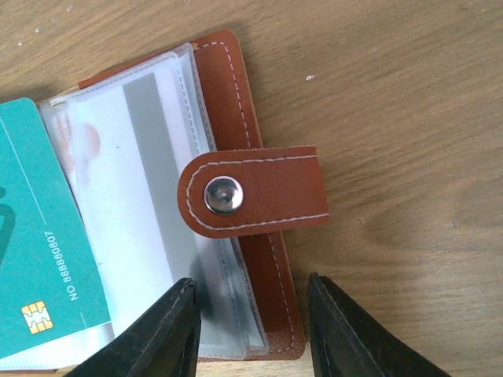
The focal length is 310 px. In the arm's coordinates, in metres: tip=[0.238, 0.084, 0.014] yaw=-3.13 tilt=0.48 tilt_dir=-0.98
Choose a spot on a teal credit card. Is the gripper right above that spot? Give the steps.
Teal credit card: pixel (51, 290)
Going straight down, the gripper lands at: (254, 295)
Offset right in the image ≈ -0.073 m
Offset up in the image ≈ -0.003 m
Image right, in the arm's axes = (cos(yaw), sin(yaw)) = (cos(-3.13), sin(-3.13)) = (-1.000, -0.012)
Image up, in the arm's axes = (-sin(yaw), cos(yaw)) = (0.012, -1.000)
Move = offset right * image right + offset up * image up = -0.073 * (-1.000, -0.012) + (-0.003) * (0.012, -1.000) = (0.073, 0.004) m
Goal = tip + move = (0.238, 0.084) + (0.073, 0.004) = (0.311, 0.088) m
Length of the move = sqrt(0.073^2 + 0.004^2) = 0.073 m
Lined up (within 0.02 m)? 0.073 >= 0.02, so no
